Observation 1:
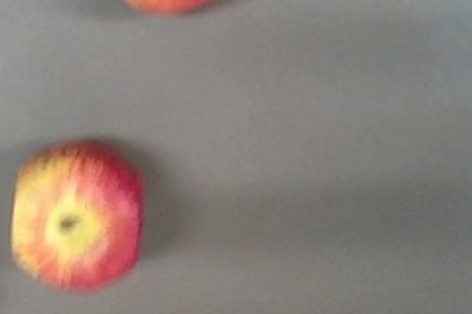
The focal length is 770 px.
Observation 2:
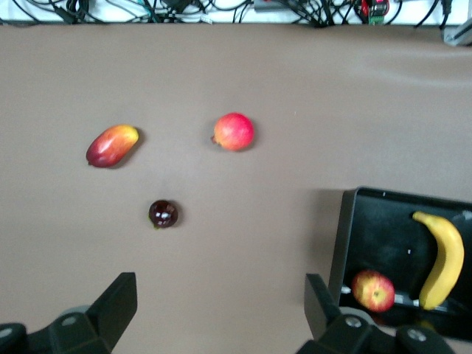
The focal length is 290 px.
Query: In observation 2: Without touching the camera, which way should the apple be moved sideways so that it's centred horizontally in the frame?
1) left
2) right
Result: 1) left
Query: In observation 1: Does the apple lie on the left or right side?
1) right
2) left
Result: 2) left
